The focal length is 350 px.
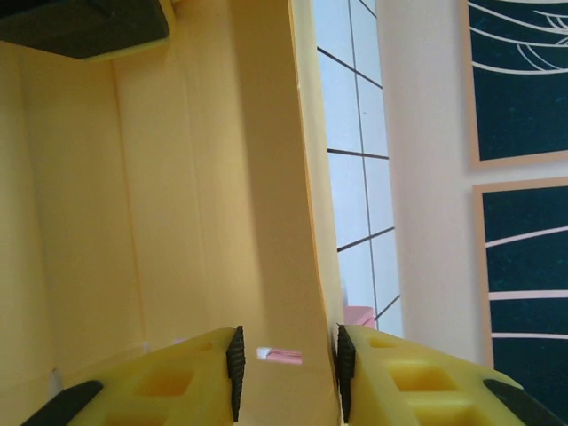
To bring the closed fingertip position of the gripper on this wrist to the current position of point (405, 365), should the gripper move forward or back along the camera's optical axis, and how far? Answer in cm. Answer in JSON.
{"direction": "back", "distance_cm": 2.4}

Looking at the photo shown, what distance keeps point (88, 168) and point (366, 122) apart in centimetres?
36.0

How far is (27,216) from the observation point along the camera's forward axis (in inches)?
5.22

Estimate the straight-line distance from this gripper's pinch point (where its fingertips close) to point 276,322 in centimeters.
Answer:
2.6

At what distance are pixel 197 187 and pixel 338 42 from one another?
319 millimetres

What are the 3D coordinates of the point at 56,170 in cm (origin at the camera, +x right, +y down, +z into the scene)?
(-9.2, -1.9, 14.1)

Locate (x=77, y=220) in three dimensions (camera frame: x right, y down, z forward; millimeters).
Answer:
(-86, 2, 146)

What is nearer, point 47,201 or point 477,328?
point 47,201

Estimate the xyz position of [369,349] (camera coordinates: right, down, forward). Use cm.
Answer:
(1.9, 2.9, 7.5)

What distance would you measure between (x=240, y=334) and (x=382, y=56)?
1.675ft

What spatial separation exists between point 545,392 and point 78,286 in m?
0.568

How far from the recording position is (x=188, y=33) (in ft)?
0.416

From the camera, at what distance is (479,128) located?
469mm

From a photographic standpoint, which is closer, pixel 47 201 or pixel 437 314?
pixel 47 201

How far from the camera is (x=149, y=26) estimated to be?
0.107 m

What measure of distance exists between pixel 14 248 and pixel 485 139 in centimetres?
51.4

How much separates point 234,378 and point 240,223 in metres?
0.054

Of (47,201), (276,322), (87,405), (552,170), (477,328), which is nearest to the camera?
(87,405)

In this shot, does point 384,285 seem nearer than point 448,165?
Yes

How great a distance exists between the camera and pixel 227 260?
0.129 metres

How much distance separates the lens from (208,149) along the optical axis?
0.129 meters

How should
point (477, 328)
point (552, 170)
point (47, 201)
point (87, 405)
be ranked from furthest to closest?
1. point (477, 328)
2. point (552, 170)
3. point (47, 201)
4. point (87, 405)

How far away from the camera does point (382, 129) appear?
0.485m

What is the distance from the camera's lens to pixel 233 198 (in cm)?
12.6

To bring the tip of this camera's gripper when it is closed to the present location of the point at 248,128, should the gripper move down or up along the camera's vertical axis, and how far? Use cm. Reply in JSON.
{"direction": "up", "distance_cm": 6.5}

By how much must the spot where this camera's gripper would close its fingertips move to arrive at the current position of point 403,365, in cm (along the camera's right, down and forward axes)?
(2.2, -0.5, -2.4)

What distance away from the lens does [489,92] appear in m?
0.460
